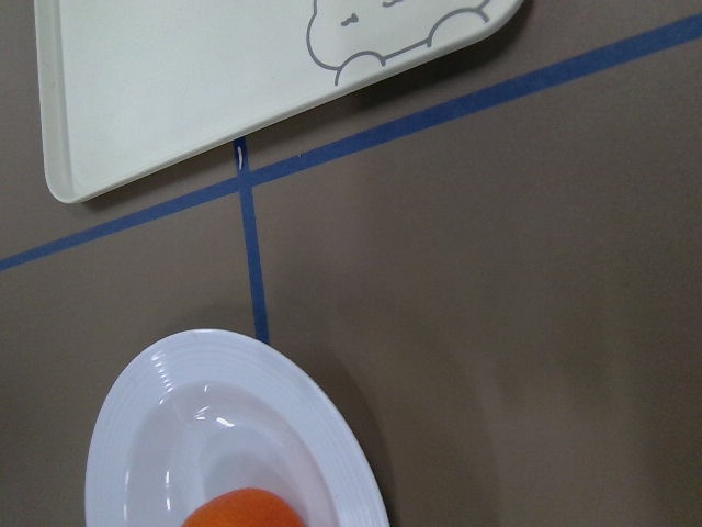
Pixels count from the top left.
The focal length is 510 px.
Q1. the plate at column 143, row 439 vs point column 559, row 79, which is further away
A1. The plate at column 143, row 439.

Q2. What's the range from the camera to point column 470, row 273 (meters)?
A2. 0.247m.

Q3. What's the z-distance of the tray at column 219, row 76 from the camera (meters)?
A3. 0.331m.

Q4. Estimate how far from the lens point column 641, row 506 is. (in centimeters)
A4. 20.7cm.

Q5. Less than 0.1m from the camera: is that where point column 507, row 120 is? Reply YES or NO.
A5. NO.

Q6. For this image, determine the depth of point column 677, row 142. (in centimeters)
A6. 20.7cm.

